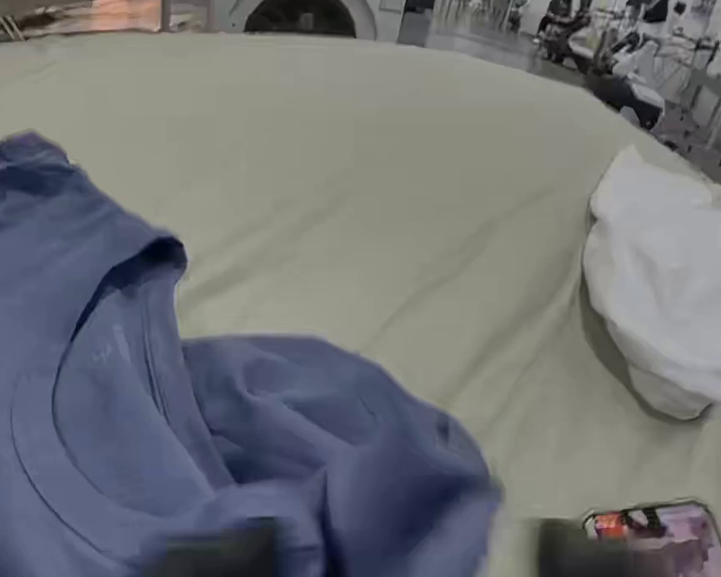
**Question:** Range to the spot at pixel [108, 423]? Use metres. Leave out the unit.
**Answer:** 0.138

**Question:** Let me know whether the spot at pixel [347, 415] is farther from the camera than 0.36 m. Reply YES or NO.
**Answer:** NO

**Question:** How far does the camera sit from the spot at pixel [219, 155]? Use metres. Leave out the unit.
**Answer:** 0.374

